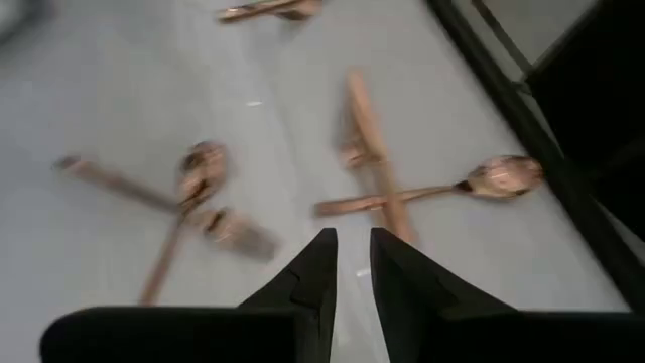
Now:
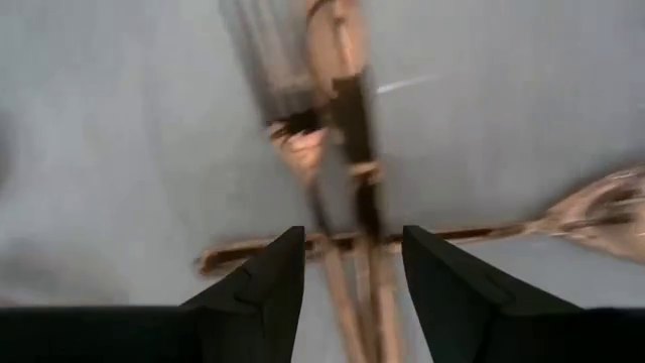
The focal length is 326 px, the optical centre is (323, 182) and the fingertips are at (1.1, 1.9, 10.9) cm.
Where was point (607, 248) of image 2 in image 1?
[492, 191]
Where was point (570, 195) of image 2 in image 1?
[469, 171]
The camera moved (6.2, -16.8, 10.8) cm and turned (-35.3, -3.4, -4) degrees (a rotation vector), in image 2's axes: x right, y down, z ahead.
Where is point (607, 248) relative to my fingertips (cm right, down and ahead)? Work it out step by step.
Match in image 1: (492, 191)
Lens distortion: small
With the camera's turn undone = (492, 191) rotated by (35.3, 3.4, 4) degrees = (560, -22)
Shift in y = -22 - 248 = -270 px
Pixels from centre = -22 - 182 = -204 px
Depth = (focal length × move down - pixels from centre × move ahead) / shift = (326 × (-16.8) - (-204) × 10.8) / (-270) = (-5476.8 - (-2203.2)) / (-270) = -3273.6 / (-270) = 12.1 cm
Right of the camera ≈ 10.7 cm
Down from the camera ≈ 2.5 cm
From the fingertips = (right, down, depth) - fingertips = (10.7, 2.5, 12.1) - (1.1, 1.9, 10.9) = (9.6, 0.6, 1.2) cm
Between the fingers? no
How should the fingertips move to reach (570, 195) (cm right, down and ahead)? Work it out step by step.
Match in image 1: (469, 171)
Lens distortion: small
With the camera's turn undone = (469, 171) rotated by (35.3, 3.4, 4) degrees = (542, -54)
Shift in y = -54 - 195 = -249 px
Pixels from centre = -54 - 182 = -236 px
Depth = (focal length × move down - pixels from centre × move ahead) / shift = (326 × (-16.8) - (-236) × 10.8) / (-249) = (-5476.8 - (-2548.8)) / (-249) = -2928 / (-249) = 11.8 cm
Right of the camera ≈ 9.1 cm
Down from the camera ≈ 0.5 cm
From the fingertips = (right, down, depth) - fingertips = (9.1, 0.5, 11.8) - (1.1, 1.9, 10.9) = (8.0, -1.4, 0.9) cm
Between the fingers? no
